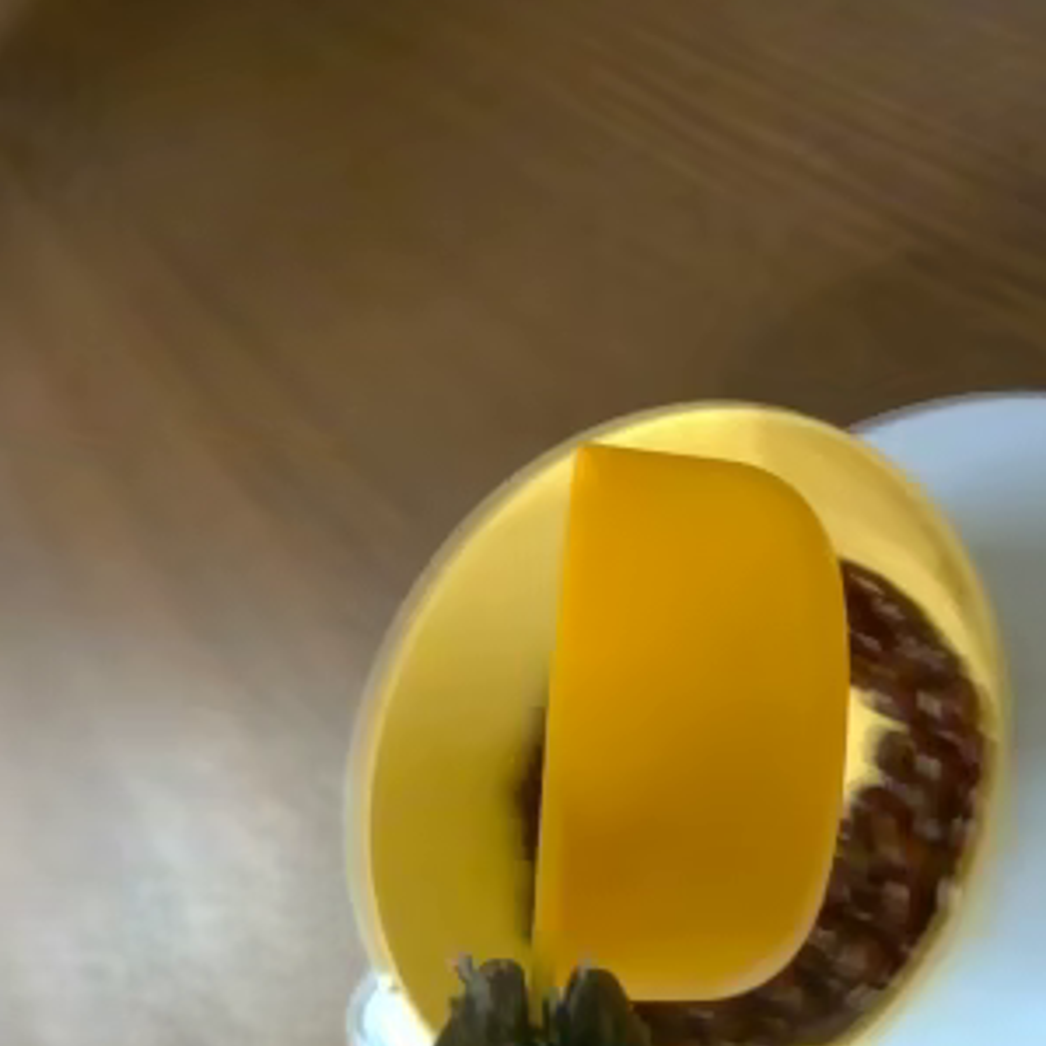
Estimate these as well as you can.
Q: The scoop width?
A: My estimate is 3.1 cm.
Q: Quick one: depth of the beans?
A: Roughly 18.7 cm.
Q: If you measured the scoop with a tape, what would you get along its longest side?
A: That's around 5.8 cm.
Q: what depth is the scoop at
A: The camera is 11.0 cm from the scoop.
Q: For this image, determine the depth of the bowl.
A: About 21.0 cm from the camera.
